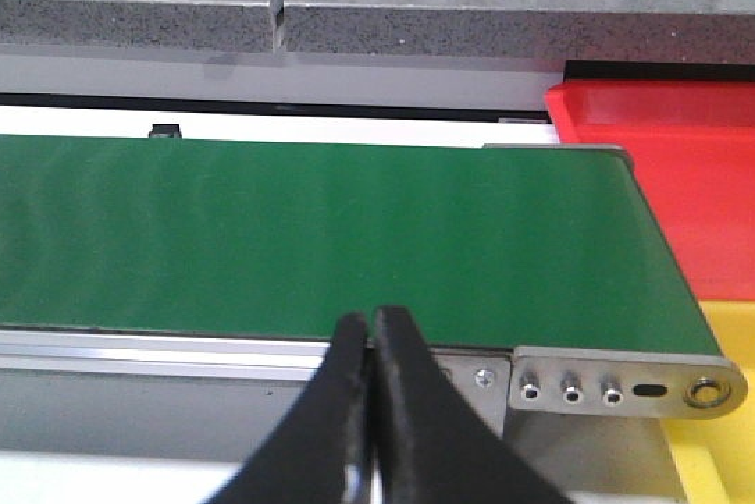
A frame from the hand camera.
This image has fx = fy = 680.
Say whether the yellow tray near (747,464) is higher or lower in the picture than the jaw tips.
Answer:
lower
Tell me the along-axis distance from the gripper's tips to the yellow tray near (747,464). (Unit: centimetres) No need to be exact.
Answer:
13
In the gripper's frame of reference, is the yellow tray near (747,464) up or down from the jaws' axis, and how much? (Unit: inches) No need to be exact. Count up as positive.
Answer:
-5
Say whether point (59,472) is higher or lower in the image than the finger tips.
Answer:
lower
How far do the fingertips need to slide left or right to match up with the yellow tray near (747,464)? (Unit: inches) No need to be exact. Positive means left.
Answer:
-6
